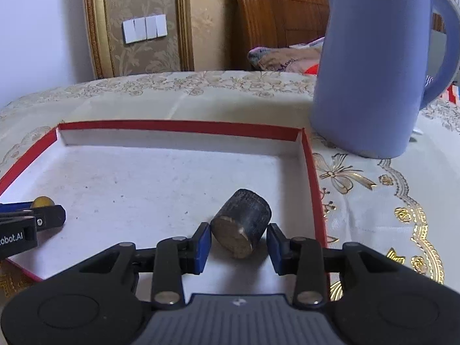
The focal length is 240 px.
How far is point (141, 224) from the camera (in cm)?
18.6
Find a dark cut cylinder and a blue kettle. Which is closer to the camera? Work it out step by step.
Dark cut cylinder: pixel (238, 226), depth ≈ 13.0 cm
Blue kettle: pixel (371, 92), depth ≈ 23.0 cm
Depths: 13.0 < 23.0
Answer: dark cut cylinder
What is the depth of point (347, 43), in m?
0.225
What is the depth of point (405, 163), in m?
0.252
